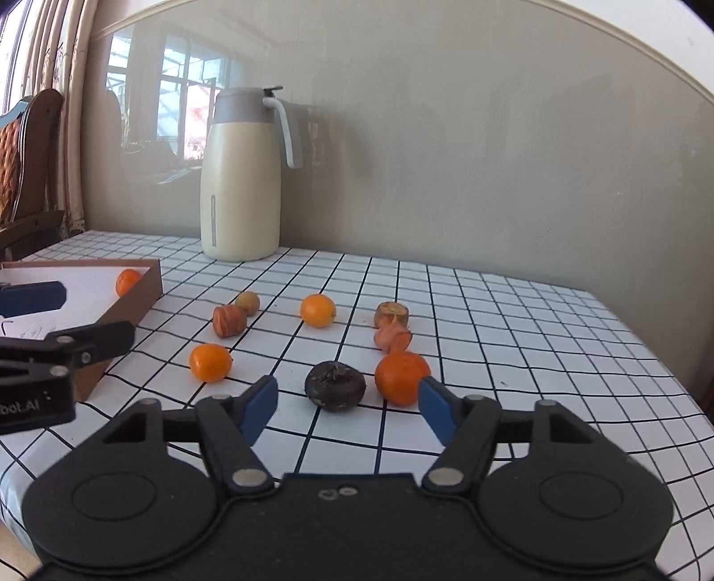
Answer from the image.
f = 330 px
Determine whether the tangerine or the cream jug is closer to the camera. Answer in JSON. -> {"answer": "tangerine"}
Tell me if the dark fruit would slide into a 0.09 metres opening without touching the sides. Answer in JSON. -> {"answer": true}
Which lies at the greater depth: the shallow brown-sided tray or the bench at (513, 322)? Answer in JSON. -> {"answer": "bench"}
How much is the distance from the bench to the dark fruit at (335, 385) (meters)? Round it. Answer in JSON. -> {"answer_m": 0.27}
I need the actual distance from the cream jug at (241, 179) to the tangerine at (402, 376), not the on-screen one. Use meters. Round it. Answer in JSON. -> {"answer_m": 0.37}
